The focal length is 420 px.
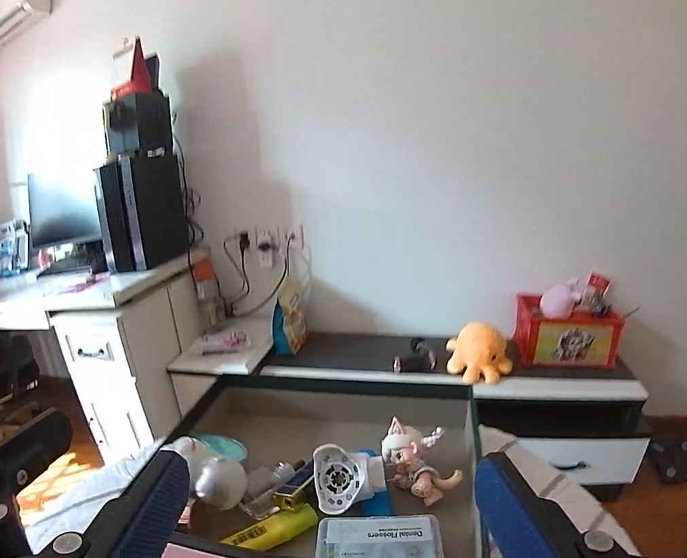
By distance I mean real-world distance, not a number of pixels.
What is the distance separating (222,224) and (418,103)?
0.797m

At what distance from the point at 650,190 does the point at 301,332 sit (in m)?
1.332

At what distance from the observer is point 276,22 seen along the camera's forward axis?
1.263m

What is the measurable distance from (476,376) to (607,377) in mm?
432

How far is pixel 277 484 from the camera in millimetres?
320

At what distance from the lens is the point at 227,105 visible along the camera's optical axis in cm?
136.5

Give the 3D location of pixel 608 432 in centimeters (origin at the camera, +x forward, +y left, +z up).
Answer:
(98.4, -77.9, -41.0)

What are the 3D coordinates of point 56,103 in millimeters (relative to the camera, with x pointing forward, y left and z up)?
(1482, 1282, 877)

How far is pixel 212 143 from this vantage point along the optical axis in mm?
1410

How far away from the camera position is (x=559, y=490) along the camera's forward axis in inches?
12.19

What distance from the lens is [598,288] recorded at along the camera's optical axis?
123.1cm

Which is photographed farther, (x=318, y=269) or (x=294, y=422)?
(x=318, y=269)

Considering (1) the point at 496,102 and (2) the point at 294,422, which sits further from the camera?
(1) the point at 496,102

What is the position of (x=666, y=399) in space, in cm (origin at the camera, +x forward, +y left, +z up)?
(129.4, -133.5, -42.5)

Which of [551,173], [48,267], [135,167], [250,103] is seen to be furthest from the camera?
[48,267]

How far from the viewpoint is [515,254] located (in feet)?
4.298

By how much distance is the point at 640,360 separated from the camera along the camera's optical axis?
128.9 centimetres

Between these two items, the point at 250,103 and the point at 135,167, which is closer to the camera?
the point at 135,167

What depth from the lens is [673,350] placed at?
124.9cm

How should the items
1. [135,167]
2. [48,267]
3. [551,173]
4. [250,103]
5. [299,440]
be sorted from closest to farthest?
1. [299,440]
2. [135,167]
3. [551,173]
4. [250,103]
5. [48,267]

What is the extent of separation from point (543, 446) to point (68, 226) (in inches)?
72.95

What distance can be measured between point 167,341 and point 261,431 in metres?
0.935

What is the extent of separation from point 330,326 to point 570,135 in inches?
42.26
